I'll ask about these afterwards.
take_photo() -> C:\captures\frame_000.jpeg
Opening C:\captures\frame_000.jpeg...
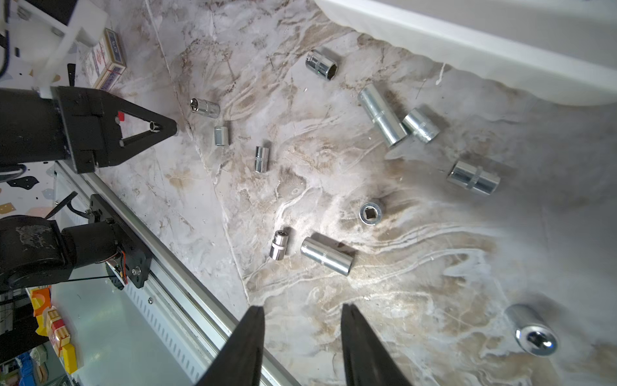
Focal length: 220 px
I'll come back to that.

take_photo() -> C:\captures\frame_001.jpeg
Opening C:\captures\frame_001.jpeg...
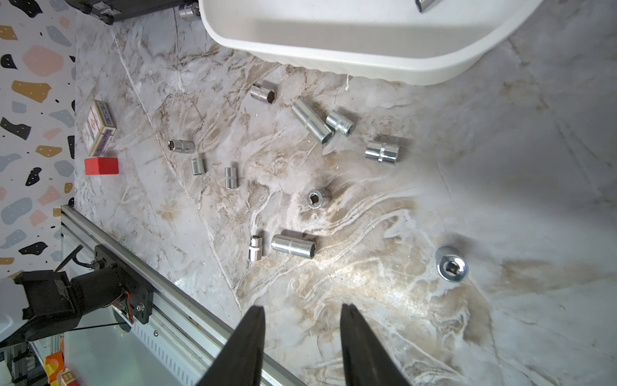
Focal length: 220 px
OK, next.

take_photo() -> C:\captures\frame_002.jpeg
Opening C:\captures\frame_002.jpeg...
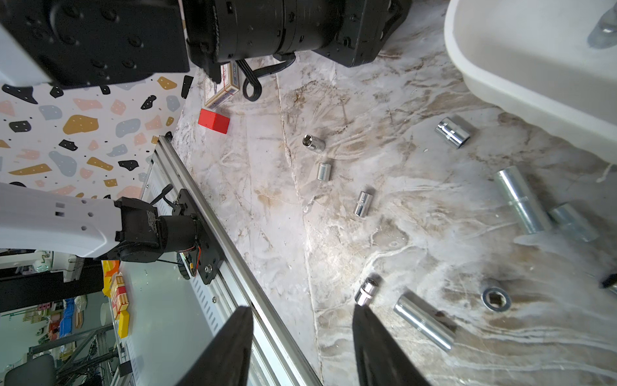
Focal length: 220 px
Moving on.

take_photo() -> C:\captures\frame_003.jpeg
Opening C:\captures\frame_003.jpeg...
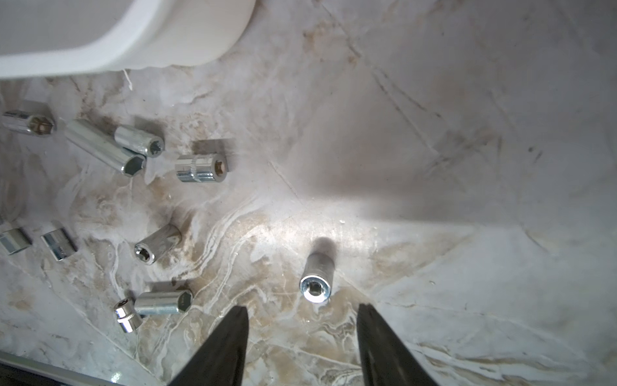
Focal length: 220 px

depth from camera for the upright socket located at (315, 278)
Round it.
It's about 13 cm away.
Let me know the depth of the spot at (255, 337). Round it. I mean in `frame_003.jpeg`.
19 cm.
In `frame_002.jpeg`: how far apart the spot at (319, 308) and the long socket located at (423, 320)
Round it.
I'd say 12 cm.
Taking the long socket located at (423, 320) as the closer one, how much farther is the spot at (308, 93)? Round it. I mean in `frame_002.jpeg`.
The spot at (308, 93) is farther by 11 cm.
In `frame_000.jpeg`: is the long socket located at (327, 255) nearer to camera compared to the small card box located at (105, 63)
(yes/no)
yes
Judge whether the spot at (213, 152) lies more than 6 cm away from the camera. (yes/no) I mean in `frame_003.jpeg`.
yes
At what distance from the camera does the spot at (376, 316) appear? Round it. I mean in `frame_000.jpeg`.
Its depth is about 20 cm.
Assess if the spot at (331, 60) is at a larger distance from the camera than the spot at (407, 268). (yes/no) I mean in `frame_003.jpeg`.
no
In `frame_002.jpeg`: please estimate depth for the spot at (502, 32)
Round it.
Close to 19 cm.
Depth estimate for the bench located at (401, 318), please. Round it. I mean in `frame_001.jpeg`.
20 cm, roughly.
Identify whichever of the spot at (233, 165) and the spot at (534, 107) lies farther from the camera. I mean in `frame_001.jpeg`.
The spot at (233, 165) is the farther one.
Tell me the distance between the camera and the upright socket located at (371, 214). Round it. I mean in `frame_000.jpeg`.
Maybe 17 cm.
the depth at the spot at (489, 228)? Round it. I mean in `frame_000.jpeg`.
About 16 cm.
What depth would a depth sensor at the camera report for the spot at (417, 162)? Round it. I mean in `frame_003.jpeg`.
12 cm, roughly.
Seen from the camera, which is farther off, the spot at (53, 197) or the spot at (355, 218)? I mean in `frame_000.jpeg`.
The spot at (53, 197) is the more distant one.
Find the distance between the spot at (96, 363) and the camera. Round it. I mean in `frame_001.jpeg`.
51 cm, roughly.
